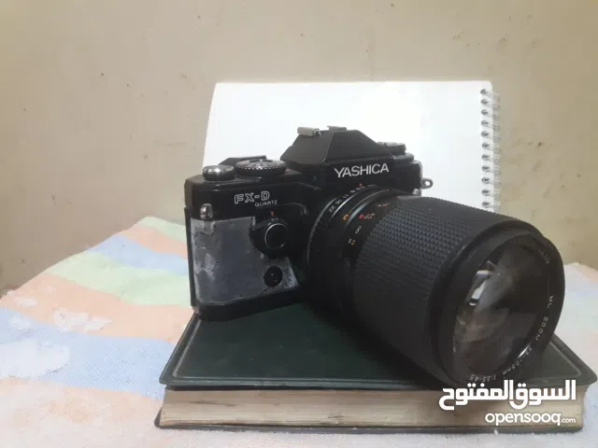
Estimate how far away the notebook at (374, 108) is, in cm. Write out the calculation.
Edge pixels: (210, 102), (499, 149)
Real size ≈ 20.4 cm
Apparent size = √((499 - 210)² + (149 - 102)²) = 293 px
Focal length ≈ 480 px
Depth = focal length · real size / apparent size = 480 · 20.4 / 293 = 33.4 cm
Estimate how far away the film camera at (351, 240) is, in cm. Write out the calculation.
Edge pixels: (183, 197), (563, 302)
Real size ≈ 17.6 cm
Apparent size = √((563 - 183)² + (302 - 197)²) = 394 px
Depth = focal length · real size / apparent size = 480 · 17.6 / 394 = 21.4 cm
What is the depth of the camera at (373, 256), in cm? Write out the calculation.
Edge pixels: (183, 198), (563, 303)
Real size ≈ 17.6 cm
Apparent size = √((563 - 183)² + (303 - 198)²) = 394 px
Depth = focal length · real size / apparent size = 480 · 17.6 / 394 = 21.4 cm
